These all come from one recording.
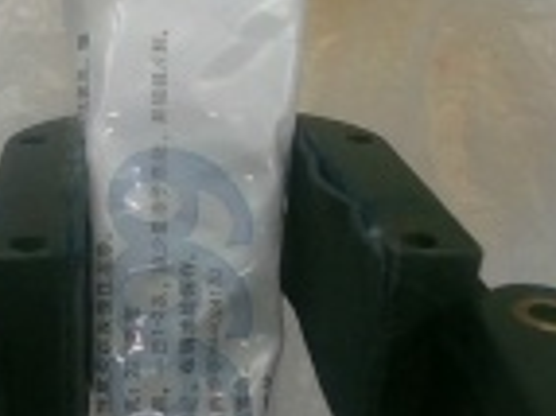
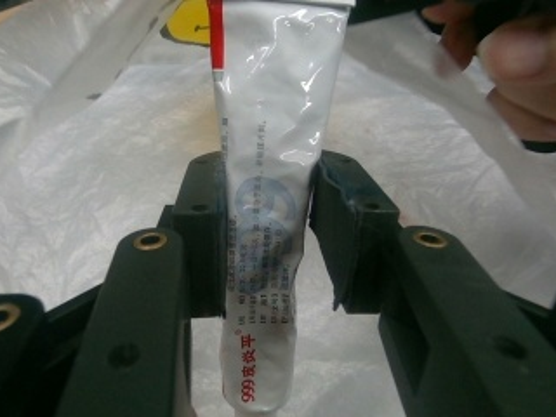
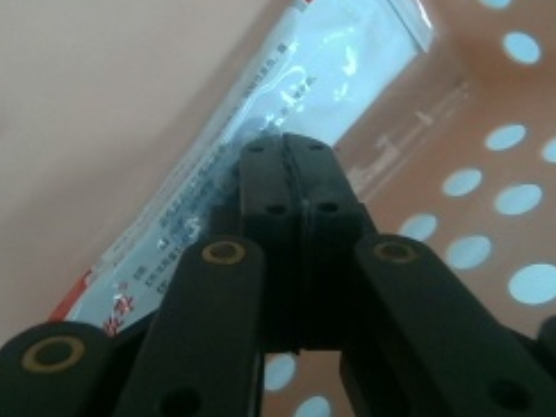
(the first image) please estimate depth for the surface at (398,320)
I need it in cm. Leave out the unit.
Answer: 8.0
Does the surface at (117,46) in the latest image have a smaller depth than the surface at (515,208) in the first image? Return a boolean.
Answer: true
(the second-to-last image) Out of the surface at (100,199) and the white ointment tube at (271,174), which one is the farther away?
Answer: surface at (100,199)
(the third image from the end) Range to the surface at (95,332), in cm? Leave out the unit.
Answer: 9.4
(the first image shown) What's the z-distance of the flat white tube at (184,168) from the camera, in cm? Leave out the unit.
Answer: 9.0
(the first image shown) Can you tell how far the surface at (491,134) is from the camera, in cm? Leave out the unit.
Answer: 18.1
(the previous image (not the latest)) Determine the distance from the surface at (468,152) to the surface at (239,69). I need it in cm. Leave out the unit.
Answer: 28.3
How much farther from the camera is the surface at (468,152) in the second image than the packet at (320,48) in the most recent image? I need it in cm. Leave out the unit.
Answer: 20.7
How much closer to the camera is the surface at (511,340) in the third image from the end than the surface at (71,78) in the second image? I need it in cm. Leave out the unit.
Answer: 22.4
